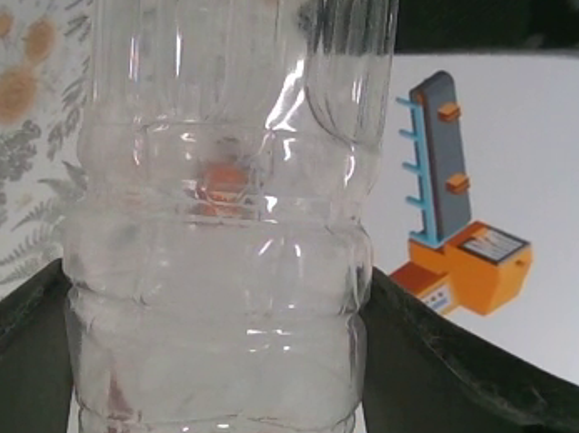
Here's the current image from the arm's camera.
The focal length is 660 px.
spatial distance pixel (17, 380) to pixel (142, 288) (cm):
2.3
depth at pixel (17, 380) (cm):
9.6
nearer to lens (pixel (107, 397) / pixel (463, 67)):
pixel (107, 397)
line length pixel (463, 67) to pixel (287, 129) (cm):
70.6
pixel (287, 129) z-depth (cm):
10.7
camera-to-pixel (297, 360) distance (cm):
11.2
